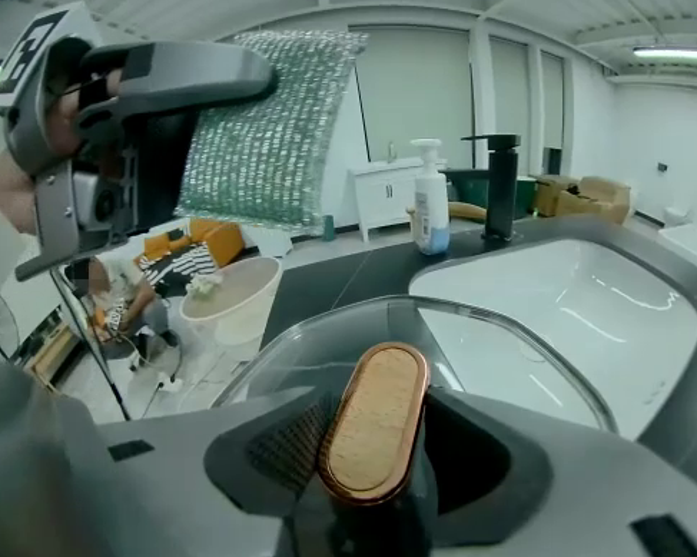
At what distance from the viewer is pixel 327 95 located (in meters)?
0.096

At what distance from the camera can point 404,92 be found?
2045mm

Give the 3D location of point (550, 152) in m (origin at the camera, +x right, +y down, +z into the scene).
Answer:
(3.293, -2.175, 2.380)

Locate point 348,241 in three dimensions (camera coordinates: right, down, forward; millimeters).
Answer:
(-4, -441, 2550)

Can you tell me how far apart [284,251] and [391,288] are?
2473 mm

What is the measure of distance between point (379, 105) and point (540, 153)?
2445 millimetres

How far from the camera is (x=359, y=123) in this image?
2172 millimetres

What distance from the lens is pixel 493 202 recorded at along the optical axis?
0.998 feet

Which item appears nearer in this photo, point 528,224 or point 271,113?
point 271,113

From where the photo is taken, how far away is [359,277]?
31.6cm

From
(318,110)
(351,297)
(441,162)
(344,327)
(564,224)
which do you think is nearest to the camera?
(318,110)

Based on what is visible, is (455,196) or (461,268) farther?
(455,196)

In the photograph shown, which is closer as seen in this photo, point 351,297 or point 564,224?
point 351,297

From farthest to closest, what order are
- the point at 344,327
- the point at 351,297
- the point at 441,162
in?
1. the point at 441,162
2. the point at 351,297
3. the point at 344,327

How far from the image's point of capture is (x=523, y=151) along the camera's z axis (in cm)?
231.5

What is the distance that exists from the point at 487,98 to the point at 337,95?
3315 millimetres

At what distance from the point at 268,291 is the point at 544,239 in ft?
3.498

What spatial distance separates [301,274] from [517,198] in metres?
2.895

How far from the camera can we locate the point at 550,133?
2.162 m

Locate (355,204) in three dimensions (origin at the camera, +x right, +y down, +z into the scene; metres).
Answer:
(0.077, -0.937, 2.645)

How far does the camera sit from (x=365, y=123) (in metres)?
2.225

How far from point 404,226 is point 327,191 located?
1.051 m

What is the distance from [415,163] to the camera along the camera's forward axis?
201.2cm
